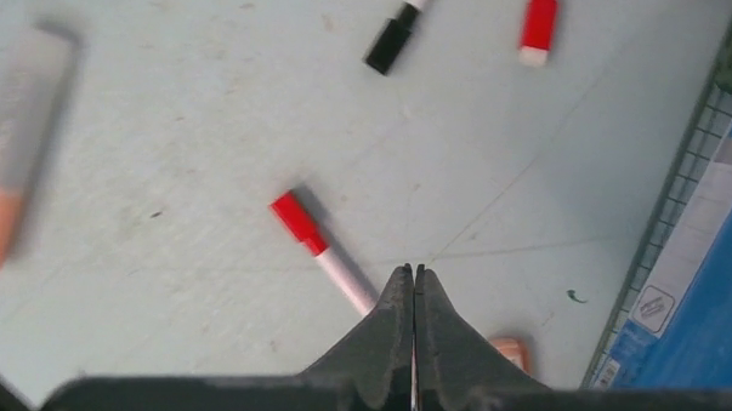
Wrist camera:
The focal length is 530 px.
> hmm, the red-capped marker near (288,209)... left of my hand or right?
1) right
2) left
2
> Need depth of the orange highlighter near (5,154) from the camera.
1) 54 millimeters
2) 112 millimeters
3) 234 millimeters
3
> gripper to the orange highlighter near (5,154): go left or go right?
1) left
2) right
1
> distance camera the red-capped marker near (288,209)
1) 51 millimeters
2) 147 millimeters
3) 87 millimeters
4) 248 millimeters
4
